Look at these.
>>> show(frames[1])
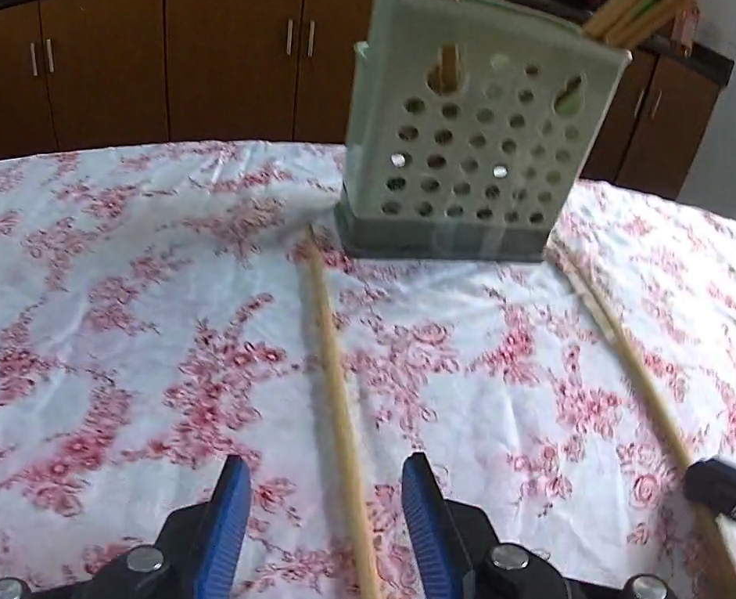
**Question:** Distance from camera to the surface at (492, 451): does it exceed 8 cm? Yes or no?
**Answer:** Yes.

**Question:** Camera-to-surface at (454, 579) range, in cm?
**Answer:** 7.3 cm.

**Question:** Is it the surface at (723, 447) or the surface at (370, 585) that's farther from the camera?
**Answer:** The surface at (723, 447).

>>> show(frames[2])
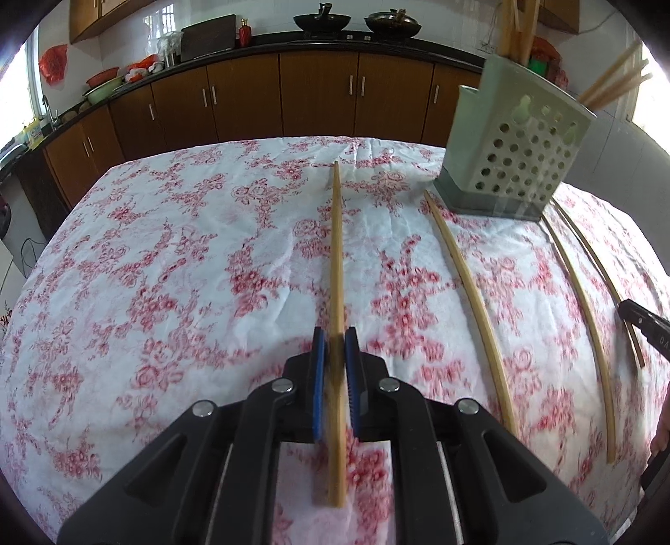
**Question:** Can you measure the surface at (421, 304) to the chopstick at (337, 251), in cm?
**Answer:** 6.3 cm.

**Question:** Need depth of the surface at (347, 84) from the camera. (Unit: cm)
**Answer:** 100.2 cm.

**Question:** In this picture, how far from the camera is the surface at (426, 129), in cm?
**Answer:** 117.2 cm.

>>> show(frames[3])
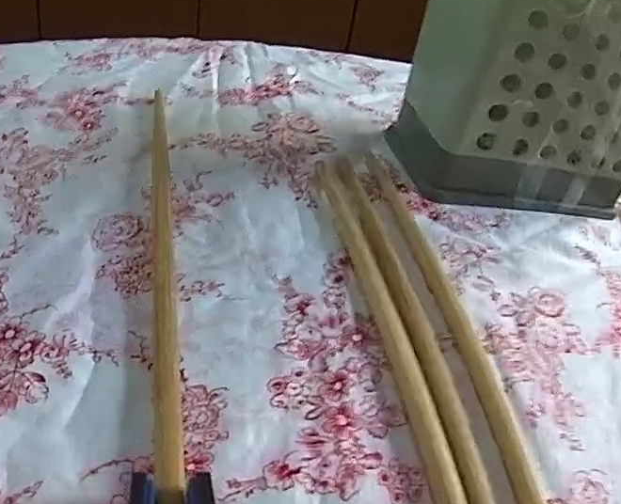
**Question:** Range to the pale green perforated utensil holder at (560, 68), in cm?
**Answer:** 21.1 cm.

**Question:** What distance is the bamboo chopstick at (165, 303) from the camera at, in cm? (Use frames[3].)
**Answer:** 16.3 cm.

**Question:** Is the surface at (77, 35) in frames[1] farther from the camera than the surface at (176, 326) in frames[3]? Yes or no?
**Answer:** Yes.

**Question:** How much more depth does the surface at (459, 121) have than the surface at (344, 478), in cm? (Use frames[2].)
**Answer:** 8.3 cm.

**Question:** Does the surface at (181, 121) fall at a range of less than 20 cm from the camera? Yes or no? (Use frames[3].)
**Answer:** No.

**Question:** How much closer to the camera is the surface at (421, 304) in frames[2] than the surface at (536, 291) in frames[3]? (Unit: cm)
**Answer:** 7.1 cm.

